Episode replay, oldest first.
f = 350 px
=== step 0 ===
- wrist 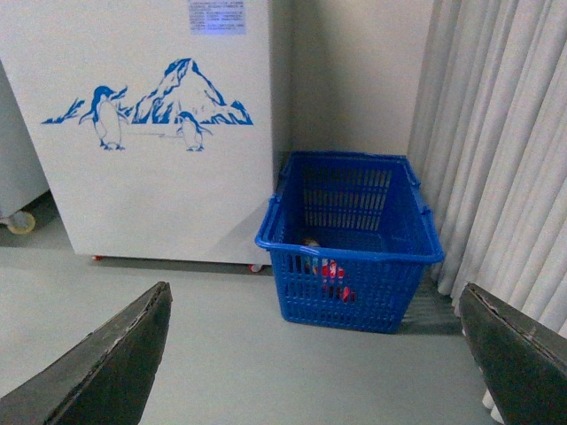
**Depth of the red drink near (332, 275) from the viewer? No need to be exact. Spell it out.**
Twenty-eight inches

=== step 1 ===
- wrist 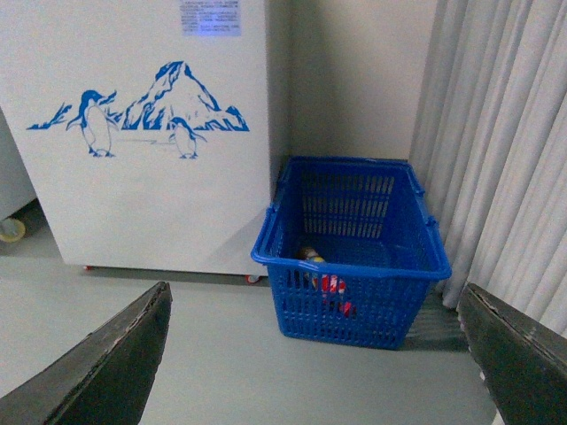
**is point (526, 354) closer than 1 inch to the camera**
No

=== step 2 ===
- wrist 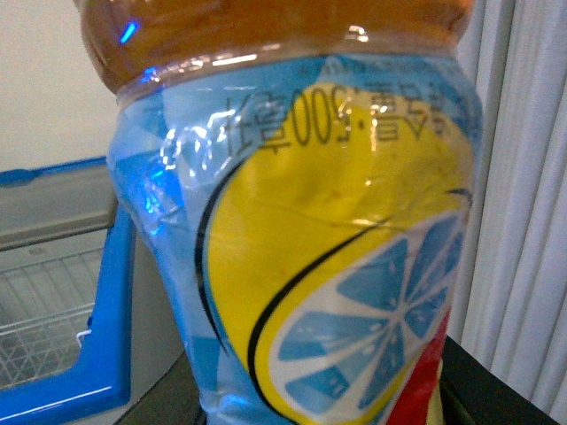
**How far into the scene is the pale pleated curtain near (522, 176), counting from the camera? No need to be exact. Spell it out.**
Fourteen inches

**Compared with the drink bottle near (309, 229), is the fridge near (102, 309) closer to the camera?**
No

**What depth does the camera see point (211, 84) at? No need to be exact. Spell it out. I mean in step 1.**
Twenty-five inches

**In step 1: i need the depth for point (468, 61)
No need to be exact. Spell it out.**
Twenty-seven inches

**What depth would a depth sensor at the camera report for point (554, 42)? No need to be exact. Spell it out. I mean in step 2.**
Twelve inches

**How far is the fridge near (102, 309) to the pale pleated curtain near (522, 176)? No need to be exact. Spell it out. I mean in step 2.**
Nineteen inches

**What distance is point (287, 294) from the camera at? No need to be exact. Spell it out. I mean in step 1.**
Twenty-eight inches

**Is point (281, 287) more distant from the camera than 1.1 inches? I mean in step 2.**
Yes

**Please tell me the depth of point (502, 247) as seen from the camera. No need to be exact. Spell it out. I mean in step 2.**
Sixteen inches

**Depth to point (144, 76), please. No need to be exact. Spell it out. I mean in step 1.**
Twenty-five inches

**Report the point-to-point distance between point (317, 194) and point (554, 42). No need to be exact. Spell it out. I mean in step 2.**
Fourteen inches

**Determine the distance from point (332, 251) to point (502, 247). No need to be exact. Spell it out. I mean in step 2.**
Sixteen inches

